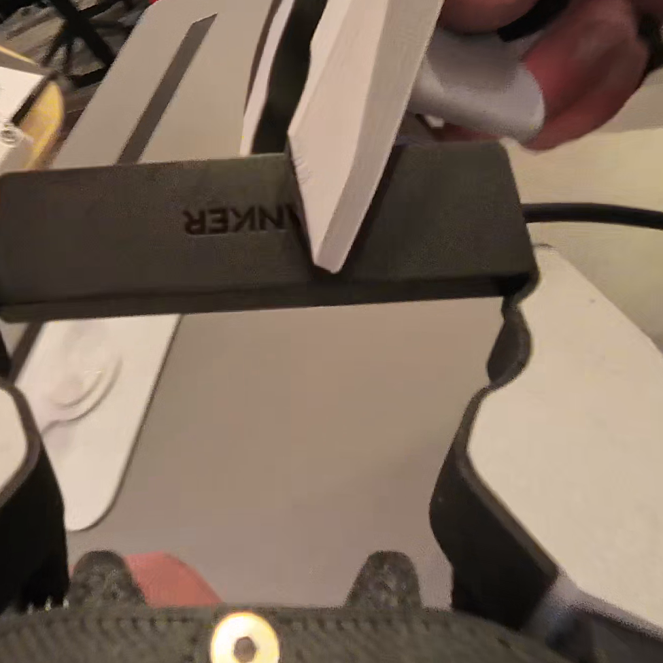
**Question:** Which is the more faraway one, the spot at (319, 341) or the spot at (566, 64)? Tell me briefly.
**Answer:** Probably the spot at (319, 341).

**Question:** Which is the more faraway one, the spot at (176, 100) or the spot at (294, 432)? Tell me briefly.
**Answer:** Probably the spot at (176, 100).

**Question:** Which is the more faraway one, the spot at (11, 132) or the spot at (183, 385)? Tell me briefly.
**Answer:** Probably the spot at (183, 385).

